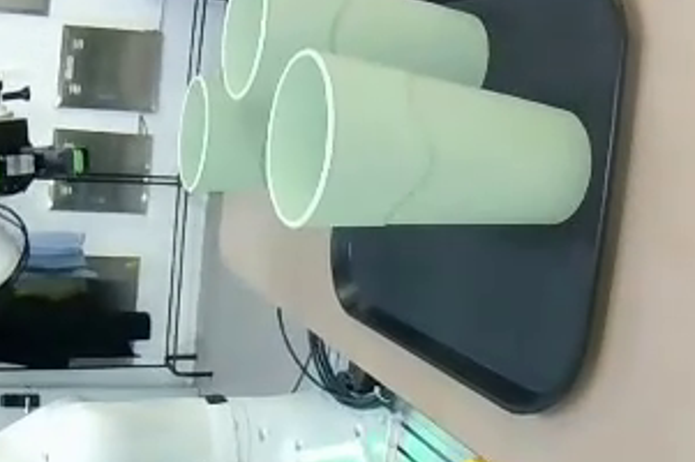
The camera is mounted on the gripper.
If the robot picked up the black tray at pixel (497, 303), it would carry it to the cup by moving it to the left in the frame.
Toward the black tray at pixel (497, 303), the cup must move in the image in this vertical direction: down.
